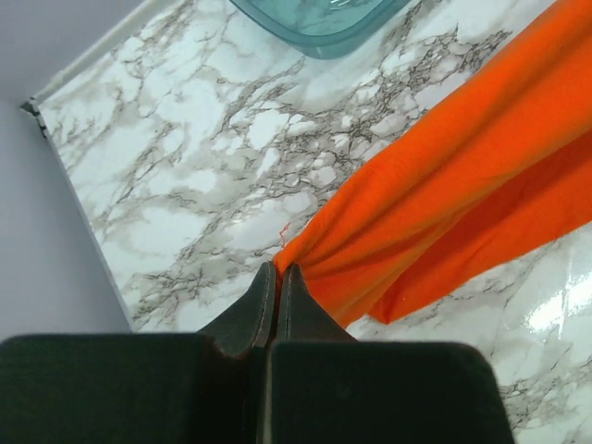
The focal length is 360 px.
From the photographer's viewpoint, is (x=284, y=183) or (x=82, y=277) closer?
(x=284, y=183)

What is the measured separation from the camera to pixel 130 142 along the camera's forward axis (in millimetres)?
485

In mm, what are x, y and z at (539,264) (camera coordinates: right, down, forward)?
(237, 37, 352)

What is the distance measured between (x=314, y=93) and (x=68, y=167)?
0.357 m

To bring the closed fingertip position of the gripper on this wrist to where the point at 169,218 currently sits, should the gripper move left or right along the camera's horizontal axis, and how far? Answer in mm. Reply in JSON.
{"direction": "left", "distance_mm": 155}

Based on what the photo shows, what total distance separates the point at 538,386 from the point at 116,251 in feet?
1.614

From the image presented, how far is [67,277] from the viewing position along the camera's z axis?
1.449 ft

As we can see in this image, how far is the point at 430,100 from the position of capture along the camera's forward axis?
0.403 meters

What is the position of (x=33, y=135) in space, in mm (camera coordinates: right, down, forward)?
(-404, -139, 547)

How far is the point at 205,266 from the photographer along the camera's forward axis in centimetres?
43.2

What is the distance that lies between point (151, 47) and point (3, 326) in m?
0.391

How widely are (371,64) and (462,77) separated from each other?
104 mm

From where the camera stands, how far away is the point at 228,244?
42.9 cm

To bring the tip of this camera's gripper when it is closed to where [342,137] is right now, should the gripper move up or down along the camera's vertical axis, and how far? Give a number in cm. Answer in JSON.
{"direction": "up", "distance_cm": 12.2}

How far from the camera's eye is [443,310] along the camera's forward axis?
365mm

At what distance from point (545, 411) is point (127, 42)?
2.202ft

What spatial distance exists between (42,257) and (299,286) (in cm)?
43.6

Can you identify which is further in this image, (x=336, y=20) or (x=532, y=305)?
(x=336, y=20)

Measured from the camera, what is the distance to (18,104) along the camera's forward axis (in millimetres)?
556

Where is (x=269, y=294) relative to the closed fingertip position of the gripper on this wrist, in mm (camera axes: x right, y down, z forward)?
(-2, 1, -42)

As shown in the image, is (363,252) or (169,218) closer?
(363,252)

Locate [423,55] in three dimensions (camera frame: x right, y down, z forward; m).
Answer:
(0.144, -0.196, 0.414)

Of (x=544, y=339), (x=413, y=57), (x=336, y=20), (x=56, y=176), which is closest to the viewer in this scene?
(x=544, y=339)

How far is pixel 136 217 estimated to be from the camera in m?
0.465

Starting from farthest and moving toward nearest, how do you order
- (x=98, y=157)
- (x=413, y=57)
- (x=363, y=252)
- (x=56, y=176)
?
(x=56, y=176) → (x=98, y=157) → (x=413, y=57) → (x=363, y=252)

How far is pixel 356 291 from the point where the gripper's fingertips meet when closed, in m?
0.041

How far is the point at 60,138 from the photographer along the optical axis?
51.5 cm
